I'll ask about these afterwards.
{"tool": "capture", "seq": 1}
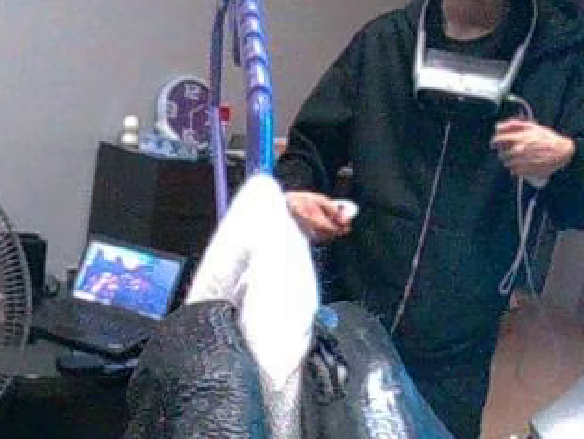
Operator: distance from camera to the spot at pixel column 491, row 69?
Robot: Approximately 1.26 m.
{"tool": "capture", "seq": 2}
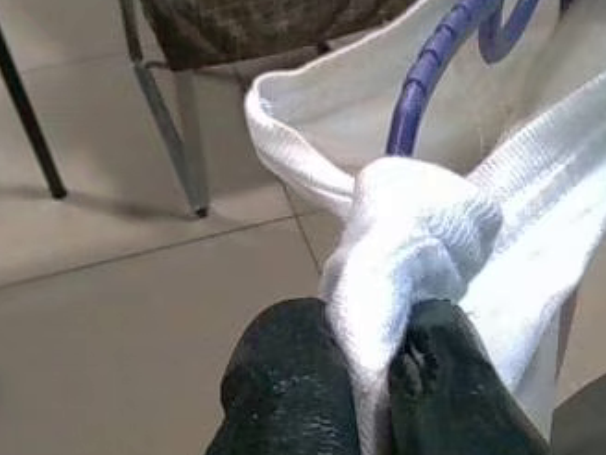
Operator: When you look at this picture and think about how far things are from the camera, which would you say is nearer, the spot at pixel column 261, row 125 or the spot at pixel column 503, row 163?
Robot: The spot at pixel column 503, row 163 sits closer.
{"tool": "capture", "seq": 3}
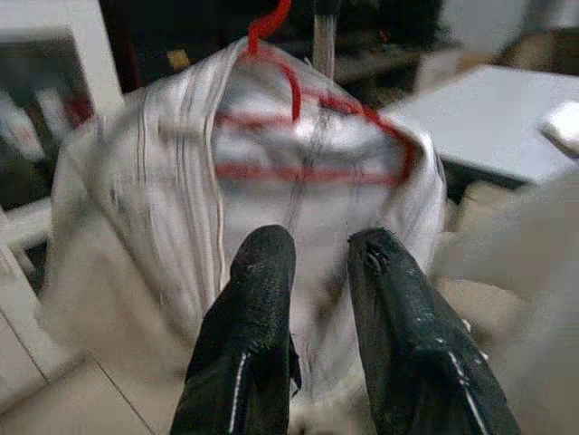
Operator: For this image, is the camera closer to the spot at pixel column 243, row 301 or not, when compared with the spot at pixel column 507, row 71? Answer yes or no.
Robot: Yes.
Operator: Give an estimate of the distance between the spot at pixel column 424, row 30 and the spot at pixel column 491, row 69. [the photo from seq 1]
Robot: About 0.14 m.
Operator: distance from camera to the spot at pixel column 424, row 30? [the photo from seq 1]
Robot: The spot at pixel column 424, row 30 sits about 1.31 m away.
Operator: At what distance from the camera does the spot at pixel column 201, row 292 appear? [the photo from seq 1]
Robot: Estimated at 0.10 m.
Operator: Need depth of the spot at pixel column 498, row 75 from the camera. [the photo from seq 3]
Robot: Depth: 0.88 m.
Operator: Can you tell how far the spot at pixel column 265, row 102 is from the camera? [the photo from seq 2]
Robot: It's 0.16 m away.
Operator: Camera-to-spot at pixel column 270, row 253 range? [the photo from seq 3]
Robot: 0.08 m from the camera.
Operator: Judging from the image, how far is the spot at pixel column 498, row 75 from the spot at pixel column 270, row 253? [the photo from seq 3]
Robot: About 1.02 m apart.
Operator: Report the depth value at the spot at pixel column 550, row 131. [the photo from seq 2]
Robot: 0.12 m or so.
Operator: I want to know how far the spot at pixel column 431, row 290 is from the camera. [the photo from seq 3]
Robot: Roughly 0.07 m.
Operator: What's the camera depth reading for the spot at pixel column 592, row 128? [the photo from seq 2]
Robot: The depth is 0.12 m.
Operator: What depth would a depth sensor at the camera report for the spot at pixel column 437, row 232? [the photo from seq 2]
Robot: About 0.09 m.
